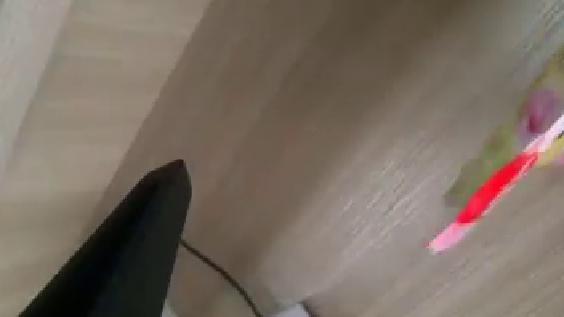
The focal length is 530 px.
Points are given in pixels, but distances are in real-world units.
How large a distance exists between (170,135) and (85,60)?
13.3 cm

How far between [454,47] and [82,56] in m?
0.32

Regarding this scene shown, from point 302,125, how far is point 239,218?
0.12 m

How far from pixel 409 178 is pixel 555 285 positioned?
0.13 m

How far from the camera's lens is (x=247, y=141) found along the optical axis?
52.7 cm

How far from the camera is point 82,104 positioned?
0.54 meters

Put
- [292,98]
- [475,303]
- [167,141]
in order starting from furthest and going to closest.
[167,141], [292,98], [475,303]

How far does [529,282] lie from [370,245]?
13.3 cm

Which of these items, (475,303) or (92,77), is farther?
(92,77)

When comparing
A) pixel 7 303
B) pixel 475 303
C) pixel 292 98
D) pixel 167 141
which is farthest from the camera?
pixel 7 303

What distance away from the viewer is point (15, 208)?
606mm

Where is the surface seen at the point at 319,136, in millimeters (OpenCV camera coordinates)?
(35, -19, 468)

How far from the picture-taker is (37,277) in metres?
0.74

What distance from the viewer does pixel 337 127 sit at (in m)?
0.46

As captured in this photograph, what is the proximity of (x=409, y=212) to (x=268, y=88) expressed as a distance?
0.18 meters

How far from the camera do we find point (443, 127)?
39.0 cm

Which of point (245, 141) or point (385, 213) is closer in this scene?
point (385, 213)

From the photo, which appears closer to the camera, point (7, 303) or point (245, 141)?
point (245, 141)

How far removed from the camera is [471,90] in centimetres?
37.4

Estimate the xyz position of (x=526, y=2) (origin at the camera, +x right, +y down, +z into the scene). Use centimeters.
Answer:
(16.6, -10.7, 34.7)

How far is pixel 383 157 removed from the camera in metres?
0.42

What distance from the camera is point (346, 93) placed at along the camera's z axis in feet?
1.47

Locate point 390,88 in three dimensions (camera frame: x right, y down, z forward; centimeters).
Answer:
(8.7, -5.6, 41.9)
